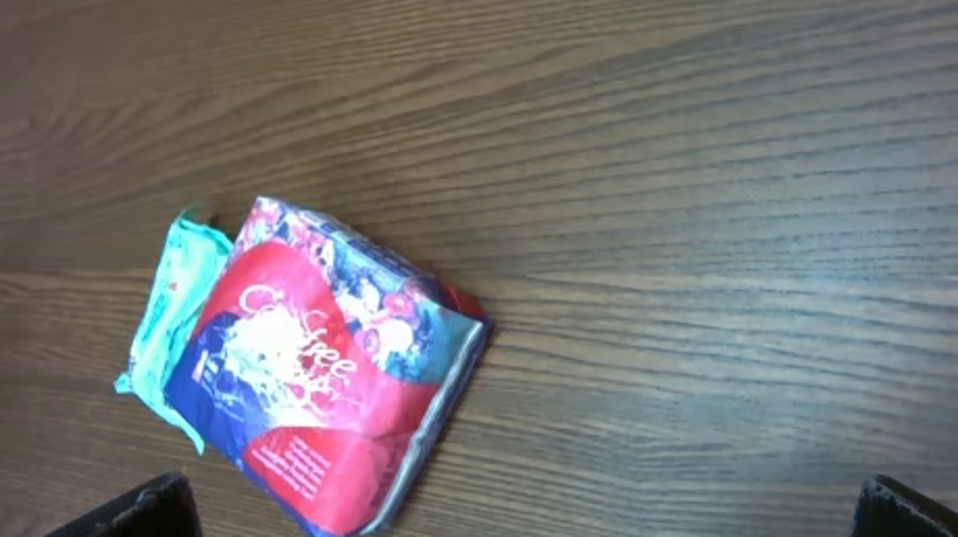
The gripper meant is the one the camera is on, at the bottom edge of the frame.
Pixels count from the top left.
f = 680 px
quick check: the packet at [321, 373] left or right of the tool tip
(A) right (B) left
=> B
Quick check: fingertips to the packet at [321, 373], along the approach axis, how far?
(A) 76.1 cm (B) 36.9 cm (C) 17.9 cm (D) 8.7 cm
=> C
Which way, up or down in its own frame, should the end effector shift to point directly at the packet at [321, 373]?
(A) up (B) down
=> B
